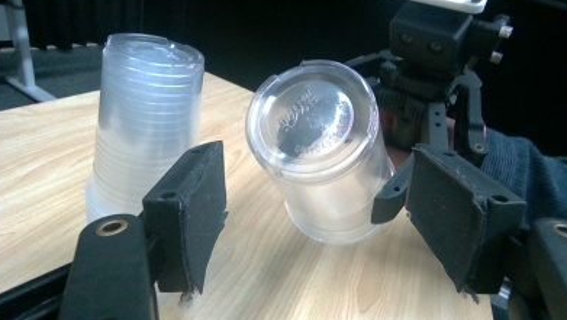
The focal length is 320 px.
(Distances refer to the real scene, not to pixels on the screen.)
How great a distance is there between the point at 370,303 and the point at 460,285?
241 mm

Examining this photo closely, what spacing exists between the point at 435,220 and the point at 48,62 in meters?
2.305

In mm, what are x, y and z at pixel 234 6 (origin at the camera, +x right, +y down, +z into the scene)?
(-179, -558, 1134)

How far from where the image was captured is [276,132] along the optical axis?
114 mm

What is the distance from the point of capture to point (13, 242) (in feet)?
0.829

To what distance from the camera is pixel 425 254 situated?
0.369m

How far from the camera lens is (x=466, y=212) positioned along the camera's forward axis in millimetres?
74

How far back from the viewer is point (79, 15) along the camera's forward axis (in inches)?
79.31

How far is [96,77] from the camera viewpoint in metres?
1.830

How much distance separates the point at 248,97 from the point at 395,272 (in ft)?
1.440

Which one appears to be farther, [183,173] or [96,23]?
[96,23]

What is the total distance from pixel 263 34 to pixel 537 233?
1146 mm

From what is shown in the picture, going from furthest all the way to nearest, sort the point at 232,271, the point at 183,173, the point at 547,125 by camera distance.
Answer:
the point at 547,125 → the point at 232,271 → the point at 183,173

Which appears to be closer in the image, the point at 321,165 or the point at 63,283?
the point at 63,283

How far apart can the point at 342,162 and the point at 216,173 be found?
0.134 ft

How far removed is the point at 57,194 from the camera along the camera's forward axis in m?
0.303

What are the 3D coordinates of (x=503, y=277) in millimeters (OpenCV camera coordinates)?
(51, 27, 72)

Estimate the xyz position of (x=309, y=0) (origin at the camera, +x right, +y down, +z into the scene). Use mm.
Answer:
(82, -497, 968)

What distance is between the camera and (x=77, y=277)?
55mm

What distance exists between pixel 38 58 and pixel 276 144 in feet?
7.589

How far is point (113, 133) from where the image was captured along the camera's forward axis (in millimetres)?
167

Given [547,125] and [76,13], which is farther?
[76,13]

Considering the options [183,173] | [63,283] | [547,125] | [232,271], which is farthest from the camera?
[547,125]
